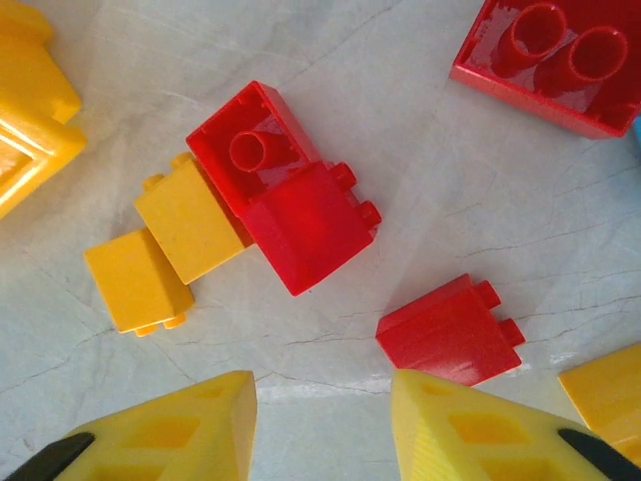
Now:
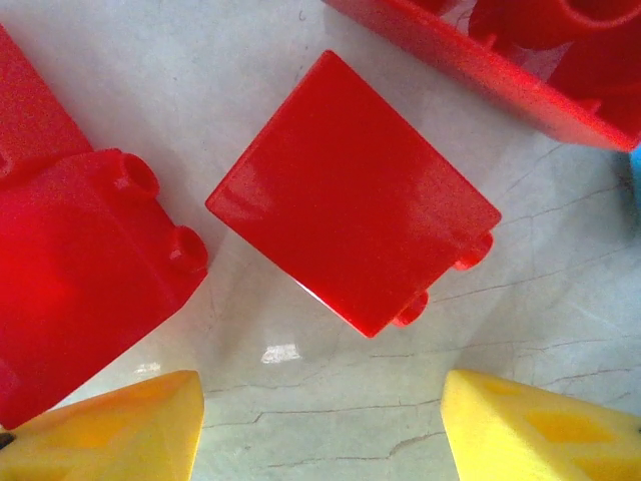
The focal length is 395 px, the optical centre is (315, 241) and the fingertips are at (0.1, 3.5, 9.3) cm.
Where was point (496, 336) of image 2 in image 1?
[565, 268]
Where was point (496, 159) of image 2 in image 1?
[555, 154]
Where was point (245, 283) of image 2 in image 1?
[399, 236]
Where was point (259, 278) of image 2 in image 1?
[408, 233]
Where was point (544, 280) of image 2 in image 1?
[595, 228]
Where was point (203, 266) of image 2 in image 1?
[379, 223]
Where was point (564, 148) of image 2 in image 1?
[599, 144]
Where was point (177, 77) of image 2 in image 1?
[366, 121]
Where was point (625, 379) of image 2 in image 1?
out of view
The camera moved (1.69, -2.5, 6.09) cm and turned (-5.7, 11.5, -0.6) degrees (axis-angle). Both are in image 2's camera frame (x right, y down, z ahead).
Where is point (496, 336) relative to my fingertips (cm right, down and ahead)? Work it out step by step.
Same point in image 1: (565, 268)
Lens distortion: small
Corrected for the turn = (565, 268) rotated by (5.7, -11.5, 0.6) degrees = (465, 230)
Disparity in y = 230 - 336 = -106 px
Pixels from centre = 230 - 241 = -11 px
Depth = (focal length * move down - pixels from centre * move ahead) / disparity = (395 * (-2.5) - (-11) * 6.09) / (-106) = (-987.5 - (-66.99)) / (-106) = -920.51 / (-106) = 8.7 cm
Right of the camera = (x - centre x) * depth / focal length = (496 - 315) * 8.7 / 395 = 4.0 cm
Down from the camera = (y - centre y) * depth / focal length = (336 - 241) * 8.7 / 395 = 2.1 cm
Offset = (right, down, depth) - fingertips = (4.0, 2.1, 8.7) - (0.1, 3.5, 9.3) = (3.9, -1.4, -0.6) cm
Is that point where the fingertips would close? maybe
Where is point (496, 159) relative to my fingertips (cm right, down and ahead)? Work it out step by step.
Same point in image 1: (555, 154)
Lens distortion: small
Corrected for the turn = (555, 154) rotated by (5.7, -11.5, 0.6) degrees = (462, 124)
Disparity in y = 124 - 159 = -35 px
Pixels from centre = 124 - 241 = -117 px
Depth = (focal length * move down - pixels from centre * move ahead) / disparity = (395 * (-2.5) - (-117) * 6.09) / (-35) = (-987.5 - (-712.53)) / (-35) = -274.97 / (-35) = 7.9 cm
Right of the camera = (x - centre x) * depth / focal length = (496 - 315) * 7.9 / 395 = 3.6 cm
Down from the camera = (y - centre y) * depth / focal length = (159 - 241) * 7.9 / 395 = -1.6 cm
Offset = (right, down, depth) - fingertips = (3.6, -1.6, 7.9) - (0.1, 3.5, 9.3) = (3.5, -5.1, -1.4) cm
Is that point where the fingertips would close? no
